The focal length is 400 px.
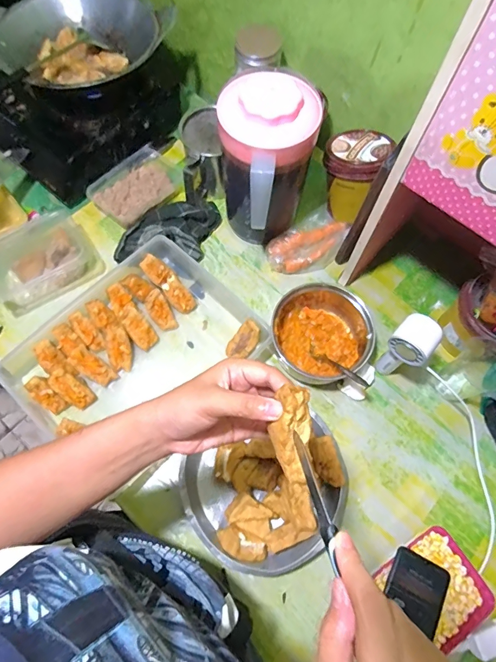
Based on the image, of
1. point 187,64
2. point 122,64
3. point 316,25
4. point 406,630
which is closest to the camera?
point 406,630

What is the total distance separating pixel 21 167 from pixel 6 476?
79.7 cm

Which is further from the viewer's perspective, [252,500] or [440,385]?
[440,385]

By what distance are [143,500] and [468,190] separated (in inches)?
23.79

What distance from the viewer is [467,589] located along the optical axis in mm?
543

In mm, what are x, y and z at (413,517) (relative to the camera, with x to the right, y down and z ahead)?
(255, 285, 610)

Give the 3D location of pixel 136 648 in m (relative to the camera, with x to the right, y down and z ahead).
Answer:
(-0.062, 0.176, 0.220)

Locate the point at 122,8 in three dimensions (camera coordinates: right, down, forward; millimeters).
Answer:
(-266, -683, 841)

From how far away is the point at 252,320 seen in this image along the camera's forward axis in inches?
26.42

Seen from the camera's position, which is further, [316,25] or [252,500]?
[316,25]

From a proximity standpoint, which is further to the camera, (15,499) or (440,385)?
(440,385)

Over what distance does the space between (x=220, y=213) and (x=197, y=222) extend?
0.197 feet

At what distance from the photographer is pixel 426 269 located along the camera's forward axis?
78.0 cm

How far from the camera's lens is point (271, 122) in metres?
0.559

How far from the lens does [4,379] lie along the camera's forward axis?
64.4 cm

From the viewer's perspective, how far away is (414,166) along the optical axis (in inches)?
18.78

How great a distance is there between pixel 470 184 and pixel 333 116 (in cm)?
52.5

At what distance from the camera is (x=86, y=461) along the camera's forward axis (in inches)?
12.68

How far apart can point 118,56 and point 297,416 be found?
3.066 ft

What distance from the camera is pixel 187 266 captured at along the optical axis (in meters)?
0.753

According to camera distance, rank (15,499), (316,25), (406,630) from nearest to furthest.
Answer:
(406,630)
(15,499)
(316,25)

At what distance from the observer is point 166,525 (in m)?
0.598

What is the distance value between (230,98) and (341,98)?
36.2cm
